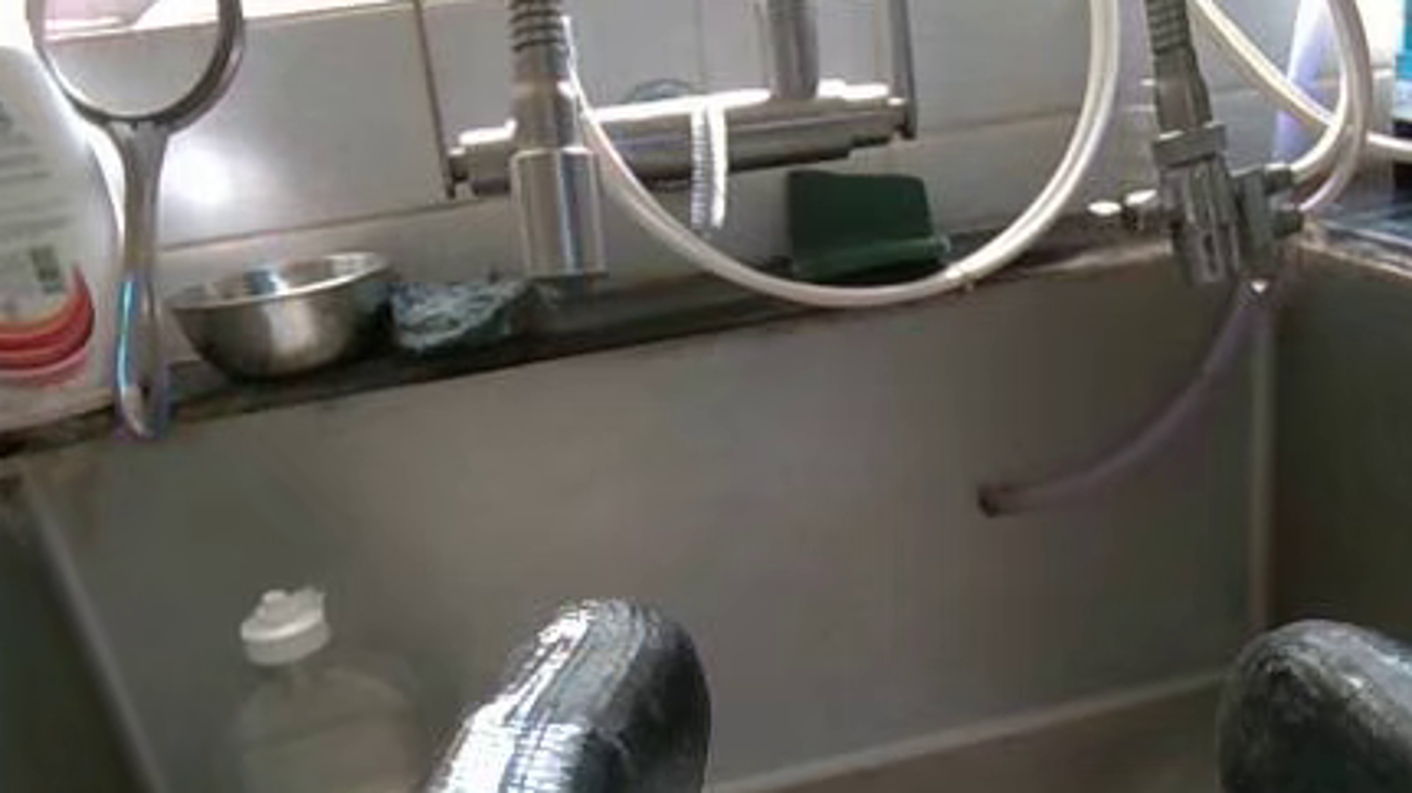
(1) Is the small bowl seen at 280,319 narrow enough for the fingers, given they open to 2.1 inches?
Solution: No
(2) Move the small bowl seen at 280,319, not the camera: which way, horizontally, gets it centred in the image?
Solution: Right
